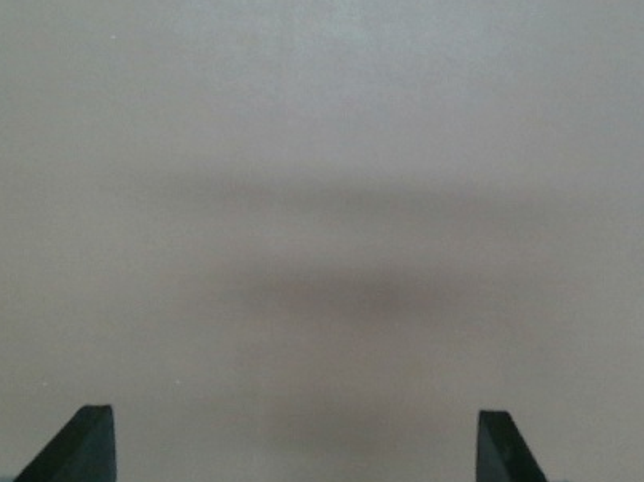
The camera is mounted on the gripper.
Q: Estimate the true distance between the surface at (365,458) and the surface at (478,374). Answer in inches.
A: Approximately 5.5 inches.
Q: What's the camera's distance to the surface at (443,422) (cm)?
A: 63.5 centimeters from the camera.
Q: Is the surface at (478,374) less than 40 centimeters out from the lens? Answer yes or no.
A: No.
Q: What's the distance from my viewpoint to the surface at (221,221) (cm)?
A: Maybe 58.6 centimeters.
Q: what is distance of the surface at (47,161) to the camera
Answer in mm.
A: About 576 millimeters from the camera.
